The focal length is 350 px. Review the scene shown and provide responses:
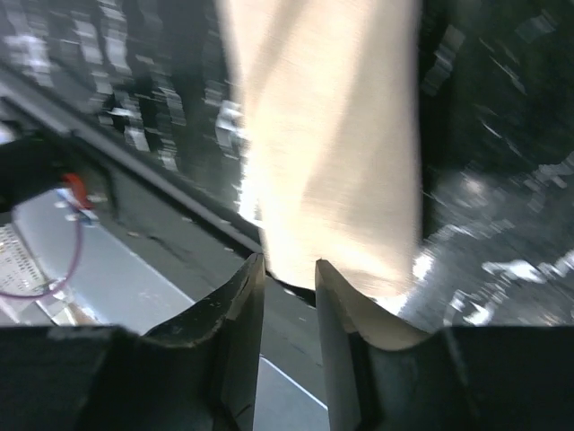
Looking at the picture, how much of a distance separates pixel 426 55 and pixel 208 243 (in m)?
0.23

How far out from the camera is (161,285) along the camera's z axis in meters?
0.42

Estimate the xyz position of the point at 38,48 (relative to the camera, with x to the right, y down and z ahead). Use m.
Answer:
(-0.222, -0.151, 0.306)

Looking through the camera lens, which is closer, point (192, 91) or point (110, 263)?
point (192, 91)

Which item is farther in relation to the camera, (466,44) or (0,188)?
(0,188)

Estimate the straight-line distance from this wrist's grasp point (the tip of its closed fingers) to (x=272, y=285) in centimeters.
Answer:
14.0

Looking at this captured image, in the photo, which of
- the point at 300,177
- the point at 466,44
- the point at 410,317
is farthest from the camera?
the point at 410,317

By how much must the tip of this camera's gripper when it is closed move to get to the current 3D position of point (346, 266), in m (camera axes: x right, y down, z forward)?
(0.030, 0.004, 0.026)

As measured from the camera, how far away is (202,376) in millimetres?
49

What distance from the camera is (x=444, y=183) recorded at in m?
0.16

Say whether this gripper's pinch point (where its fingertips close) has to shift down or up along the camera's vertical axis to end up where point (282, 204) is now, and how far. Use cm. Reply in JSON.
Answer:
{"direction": "up", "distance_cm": 2.7}

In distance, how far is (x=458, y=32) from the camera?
0.416 feet

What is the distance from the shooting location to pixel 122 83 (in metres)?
0.26

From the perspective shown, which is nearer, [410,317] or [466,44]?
[466,44]

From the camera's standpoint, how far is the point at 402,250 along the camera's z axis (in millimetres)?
158

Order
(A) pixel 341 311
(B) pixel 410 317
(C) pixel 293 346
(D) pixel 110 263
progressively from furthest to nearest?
(D) pixel 110 263 → (C) pixel 293 346 → (B) pixel 410 317 → (A) pixel 341 311

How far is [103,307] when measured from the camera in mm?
652

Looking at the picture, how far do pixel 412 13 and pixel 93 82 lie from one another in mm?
264

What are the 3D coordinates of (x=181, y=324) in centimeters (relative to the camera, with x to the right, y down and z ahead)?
(-2.4, 2.3, 7.7)

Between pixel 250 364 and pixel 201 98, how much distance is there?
0.17 m

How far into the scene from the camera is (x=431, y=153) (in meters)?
0.16

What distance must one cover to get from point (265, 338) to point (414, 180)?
0.24 meters

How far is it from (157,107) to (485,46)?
0.689 feet

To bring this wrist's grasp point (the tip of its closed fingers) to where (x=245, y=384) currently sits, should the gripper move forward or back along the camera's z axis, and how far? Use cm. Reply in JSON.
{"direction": "back", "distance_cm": 5.9}

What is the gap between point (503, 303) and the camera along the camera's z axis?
174mm

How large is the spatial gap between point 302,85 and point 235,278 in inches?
3.26

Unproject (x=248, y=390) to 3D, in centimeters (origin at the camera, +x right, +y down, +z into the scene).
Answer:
(-1.2, 4.7, 9.6)
